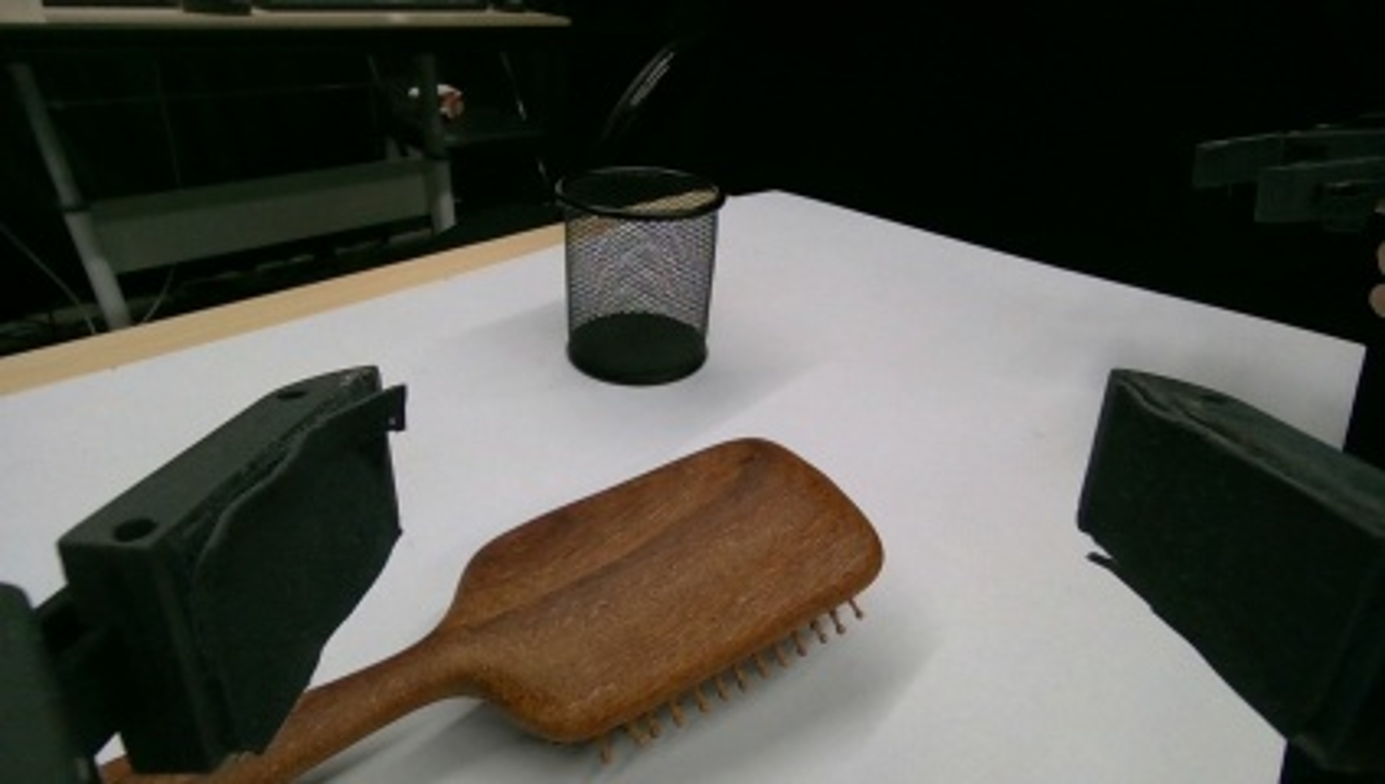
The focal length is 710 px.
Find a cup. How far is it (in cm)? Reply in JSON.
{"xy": [628, 269], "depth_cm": 36.3}
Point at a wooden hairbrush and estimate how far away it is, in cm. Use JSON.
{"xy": [628, 602], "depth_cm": 20.7}
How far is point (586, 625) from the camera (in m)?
0.201
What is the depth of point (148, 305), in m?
1.601
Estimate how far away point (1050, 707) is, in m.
0.233
